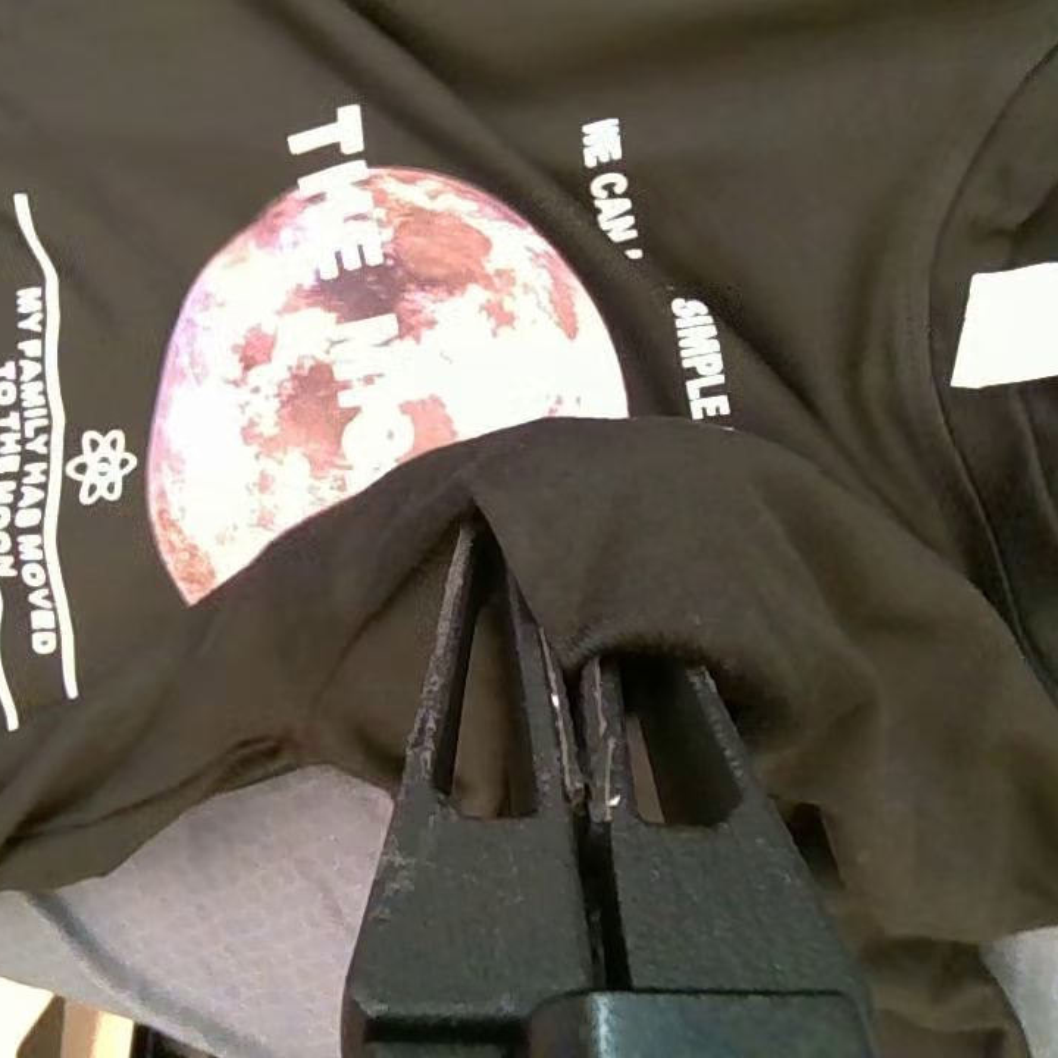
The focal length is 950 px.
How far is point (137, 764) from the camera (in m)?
0.231
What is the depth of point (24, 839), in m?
0.254
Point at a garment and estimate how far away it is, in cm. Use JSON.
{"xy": [40, 376], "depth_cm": 28.6}
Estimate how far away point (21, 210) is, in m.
0.289
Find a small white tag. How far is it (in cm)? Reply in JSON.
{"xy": [1026, 343], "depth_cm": 19.7}
